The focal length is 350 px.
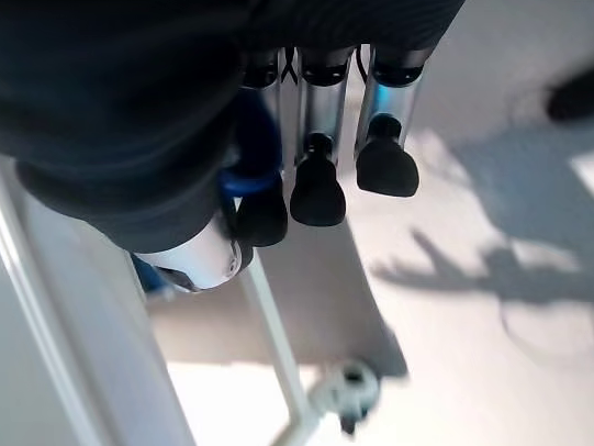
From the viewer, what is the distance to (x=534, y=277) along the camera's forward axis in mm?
544

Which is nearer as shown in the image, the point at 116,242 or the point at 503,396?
the point at 116,242

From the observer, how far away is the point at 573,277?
520mm

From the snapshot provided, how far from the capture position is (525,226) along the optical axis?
21.21 inches

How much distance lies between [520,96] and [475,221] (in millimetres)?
185

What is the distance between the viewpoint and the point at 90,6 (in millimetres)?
42

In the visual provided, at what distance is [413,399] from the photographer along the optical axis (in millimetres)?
669

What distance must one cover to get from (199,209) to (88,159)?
0.088 ft

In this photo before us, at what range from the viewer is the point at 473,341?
59.9cm

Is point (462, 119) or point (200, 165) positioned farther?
point (462, 119)

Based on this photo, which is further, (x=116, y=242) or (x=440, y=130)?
(x=440, y=130)

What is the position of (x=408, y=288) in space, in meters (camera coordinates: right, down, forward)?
(0.201, 0.118, 0.638)

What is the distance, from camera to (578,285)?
51.9 centimetres

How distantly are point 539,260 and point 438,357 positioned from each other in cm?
23.2

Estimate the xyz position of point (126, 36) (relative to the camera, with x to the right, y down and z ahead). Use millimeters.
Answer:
(-23, -25, 45)

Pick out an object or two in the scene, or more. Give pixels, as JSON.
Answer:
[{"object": "blue grip", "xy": [255, 137]}]

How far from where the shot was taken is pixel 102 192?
0.198 ft

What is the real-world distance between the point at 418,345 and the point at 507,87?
1.446 ft
